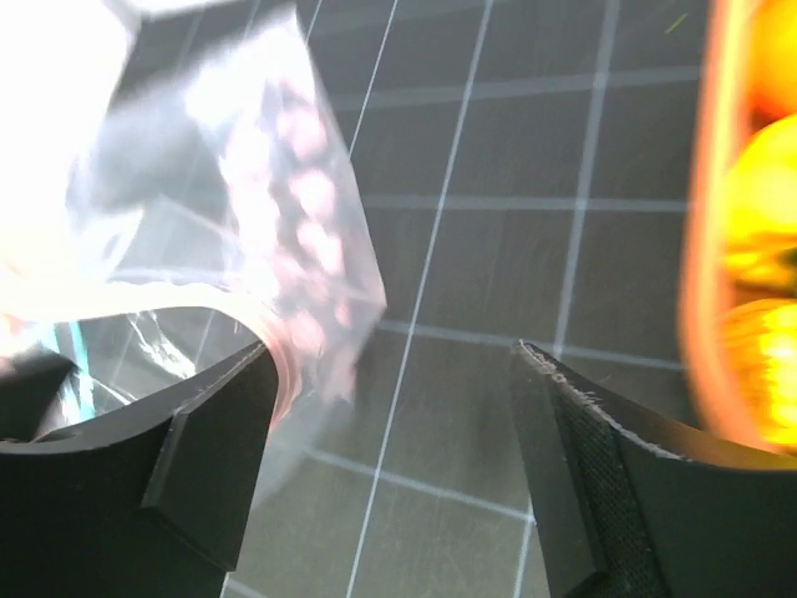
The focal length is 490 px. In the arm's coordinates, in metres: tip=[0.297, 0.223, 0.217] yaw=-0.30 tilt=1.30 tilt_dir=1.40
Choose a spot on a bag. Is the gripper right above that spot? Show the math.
Bag: pixel (287, 199)
Spot straight below the gripper: (523, 436)
Offset right in the picture ≈ -0.206 m
Offset up in the picture ≈ 0.229 m
Picture right, in the arm's axes = (cos(yaw), sin(yaw)) = (cos(-0.30), sin(-0.30)) = (0.955, -0.296)
Picture up, in the arm's axes = (-sin(yaw), cos(yaw)) = (0.296, 0.955)
Move = offset right × picture right + offset up × picture up = -0.206 × (0.955, -0.296) + 0.229 × (0.296, 0.955) = (-0.129, 0.280) m
New position = tip + move = (0.297, 0.223) + (-0.129, 0.280) = (0.168, 0.503) m
Length of the move = √((-0.129)² + 0.280²) = 0.308 m
Lined up (within 0.02 m)? 0.308 ≥ 0.02, so no
